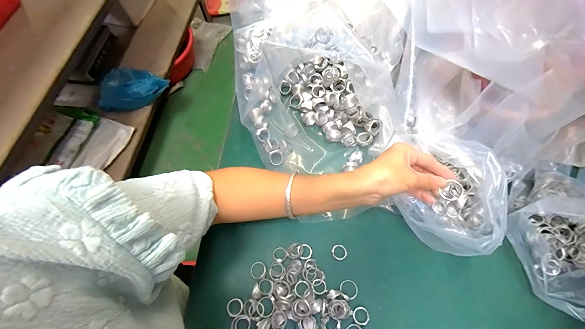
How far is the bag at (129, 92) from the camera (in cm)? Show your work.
Endpoints: (99, 86), (168, 86)
Actual span: about 29.8 cm
Apparent span = 168 - 99 = 69 px
Focal length: about 260 px
Distance from the camera = focal length * actual span / apparent span = 260 * 29.8 / 69 = 112.3 cm
